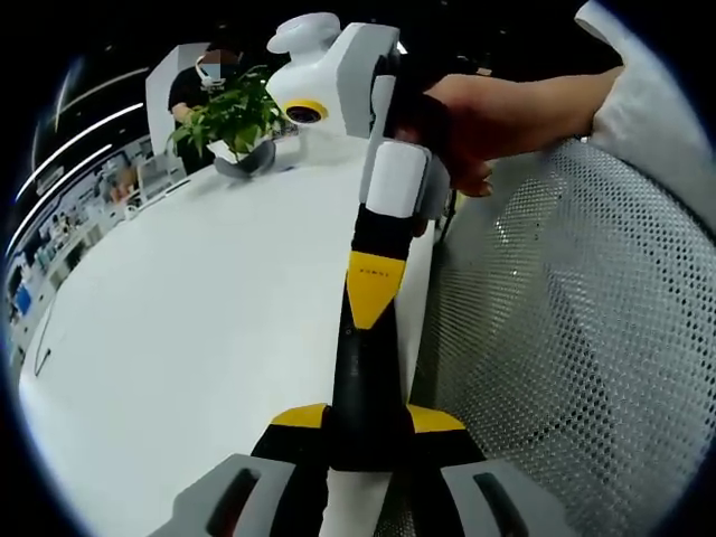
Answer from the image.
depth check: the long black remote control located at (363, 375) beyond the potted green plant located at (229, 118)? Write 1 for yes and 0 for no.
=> 0
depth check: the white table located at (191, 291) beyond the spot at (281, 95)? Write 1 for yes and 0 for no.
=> 1
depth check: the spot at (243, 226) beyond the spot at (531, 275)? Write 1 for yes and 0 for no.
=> 1
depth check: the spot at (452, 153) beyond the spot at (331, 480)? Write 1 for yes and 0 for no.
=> 1
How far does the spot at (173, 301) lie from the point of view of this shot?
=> 192 mm.
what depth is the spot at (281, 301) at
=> 191 mm.
